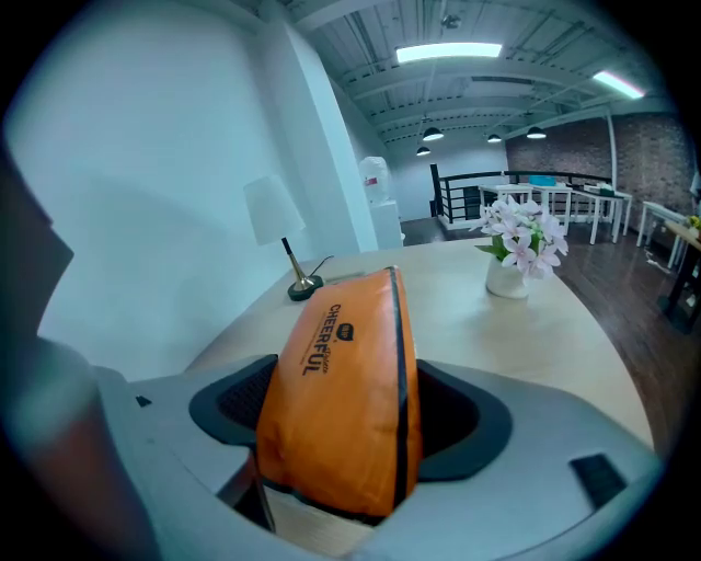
closer to viewer the spot at (359, 364) vs the spot at (500, 320)	The spot at (359, 364).
distance the spot at (207, 304) to the spot at (432, 152)	552.8 cm.
the spot at (432, 152) camera depth	365.0 cm.
the spot at (381, 225) or the spot at (207, 304) farther away	The spot at (381, 225).
spatial distance the spot at (210, 292) to the spot at (381, 225)	143.4 cm.
front-most of the spot at (210, 292), the spot at (248, 369)	The spot at (248, 369).
